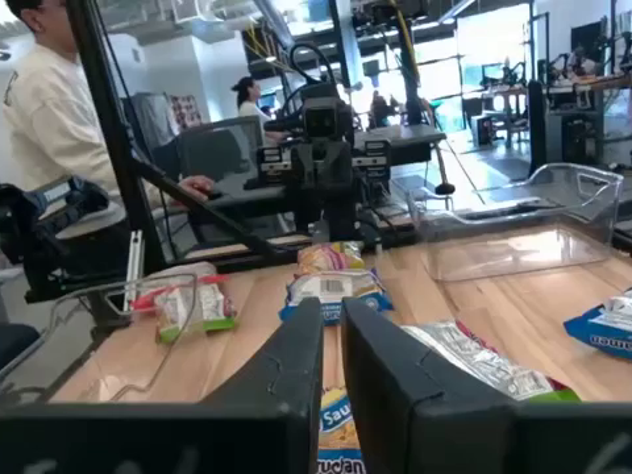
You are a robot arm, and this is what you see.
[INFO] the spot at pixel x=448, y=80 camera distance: 209.4 inches
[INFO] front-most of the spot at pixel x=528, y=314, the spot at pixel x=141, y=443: the spot at pixel x=141, y=443
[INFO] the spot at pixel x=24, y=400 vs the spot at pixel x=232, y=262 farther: the spot at pixel x=232, y=262
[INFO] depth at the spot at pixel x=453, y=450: 2.0 inches
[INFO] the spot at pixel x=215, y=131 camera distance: 89.6 inches
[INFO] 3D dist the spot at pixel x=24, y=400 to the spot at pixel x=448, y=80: 222.3 inches
